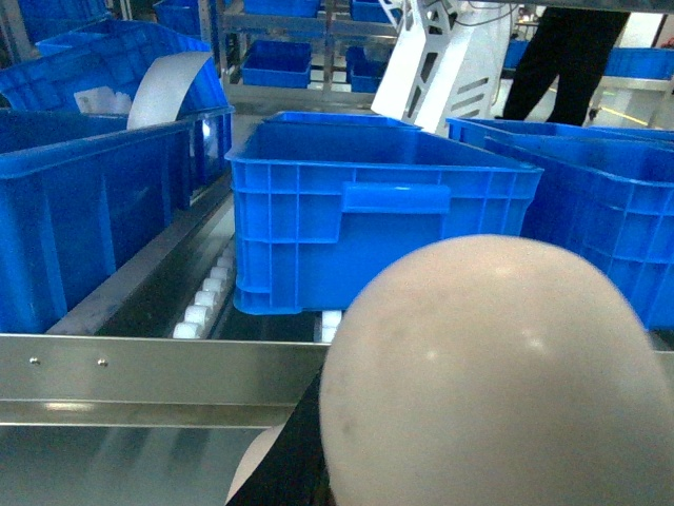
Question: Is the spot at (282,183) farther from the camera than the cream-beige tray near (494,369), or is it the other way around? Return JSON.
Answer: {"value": "spot at (282,183)"}

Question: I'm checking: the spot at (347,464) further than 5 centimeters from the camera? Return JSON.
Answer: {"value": true}

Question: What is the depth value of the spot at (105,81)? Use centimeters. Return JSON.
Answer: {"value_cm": 81.2}

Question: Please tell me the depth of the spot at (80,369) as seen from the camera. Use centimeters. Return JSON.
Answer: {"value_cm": 37.2}

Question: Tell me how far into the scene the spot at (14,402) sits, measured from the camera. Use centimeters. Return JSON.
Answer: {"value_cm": 38.1}

